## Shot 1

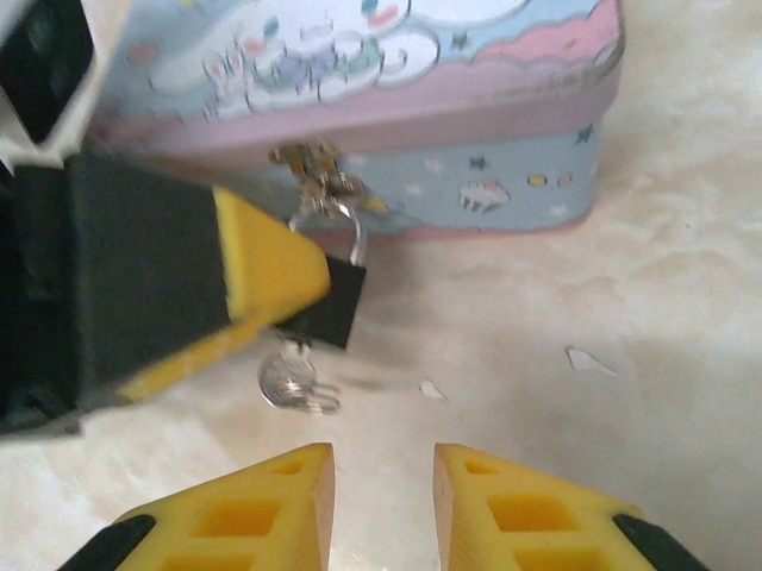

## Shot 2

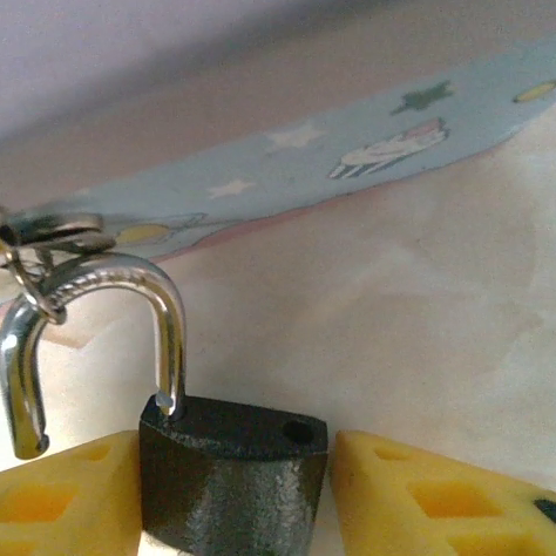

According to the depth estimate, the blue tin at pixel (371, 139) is six centimetres from the camera.
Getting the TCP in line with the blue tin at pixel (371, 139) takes two centimetres right and six centimetres up.
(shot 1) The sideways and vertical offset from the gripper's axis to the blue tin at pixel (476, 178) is three centimetres right and four centimetres up.
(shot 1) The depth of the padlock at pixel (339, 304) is fifteen centimetres.
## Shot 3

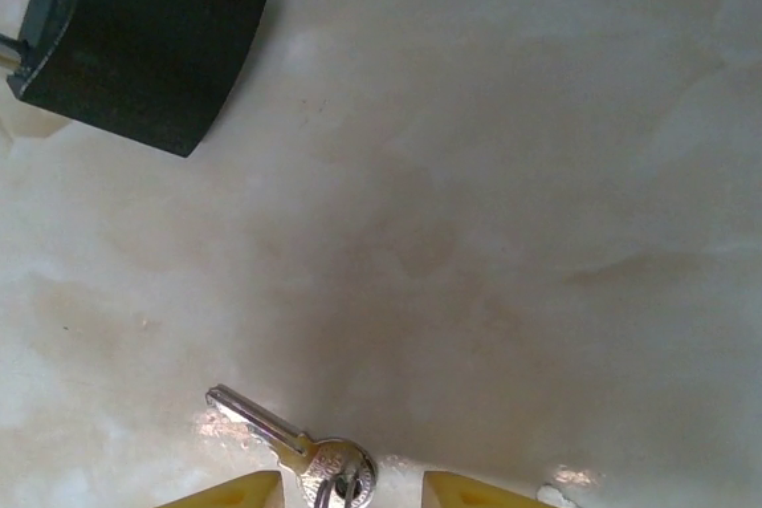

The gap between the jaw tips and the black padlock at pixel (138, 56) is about eight centimetres.
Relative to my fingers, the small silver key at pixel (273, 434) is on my left.
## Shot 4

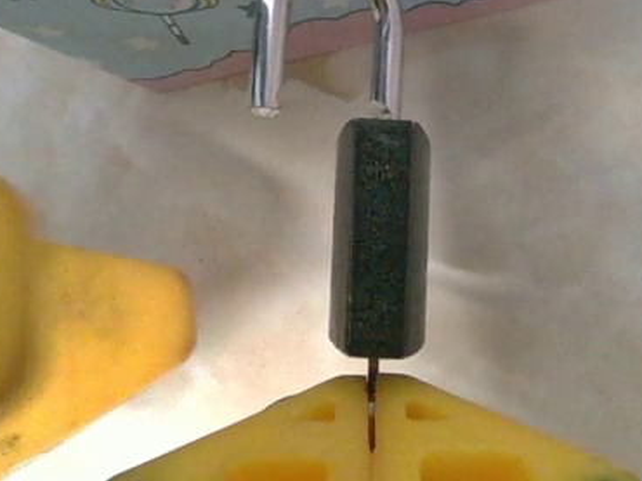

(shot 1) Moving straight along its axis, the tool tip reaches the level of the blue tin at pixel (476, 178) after eight centimetres.
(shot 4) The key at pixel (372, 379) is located one centimetre from the end effector's fingertips.
